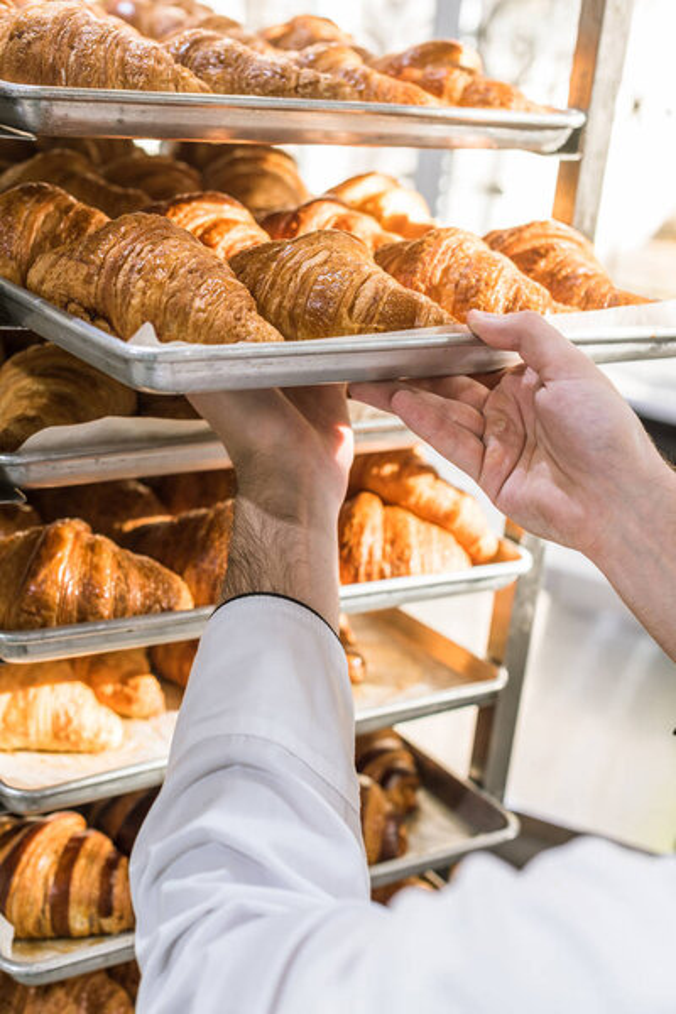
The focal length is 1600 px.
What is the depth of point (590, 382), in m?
0.928
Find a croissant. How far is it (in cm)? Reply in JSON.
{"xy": [149, 284], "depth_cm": 91.0}
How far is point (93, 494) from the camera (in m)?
1.167
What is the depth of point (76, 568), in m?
1.043
